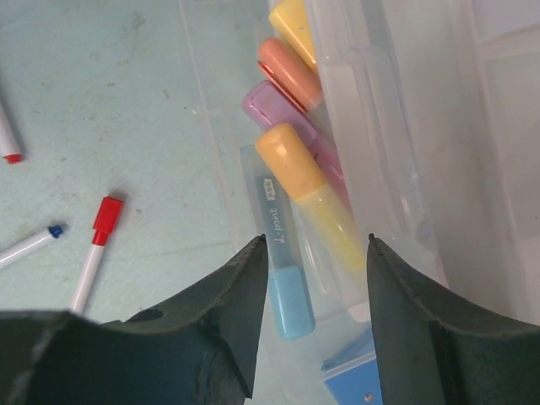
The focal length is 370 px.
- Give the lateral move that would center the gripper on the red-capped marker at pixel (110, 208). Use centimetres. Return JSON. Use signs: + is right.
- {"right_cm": -14.7}
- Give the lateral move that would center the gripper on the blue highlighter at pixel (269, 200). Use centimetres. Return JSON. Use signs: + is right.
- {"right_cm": -2.8}
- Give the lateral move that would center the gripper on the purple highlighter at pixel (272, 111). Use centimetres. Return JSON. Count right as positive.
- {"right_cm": -2.6}
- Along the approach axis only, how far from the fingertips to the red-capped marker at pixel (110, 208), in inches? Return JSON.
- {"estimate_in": 3.0}
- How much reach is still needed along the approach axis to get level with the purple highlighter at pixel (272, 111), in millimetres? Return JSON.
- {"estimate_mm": 87}
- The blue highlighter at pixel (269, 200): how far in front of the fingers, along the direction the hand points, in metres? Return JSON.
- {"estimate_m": 0.052}
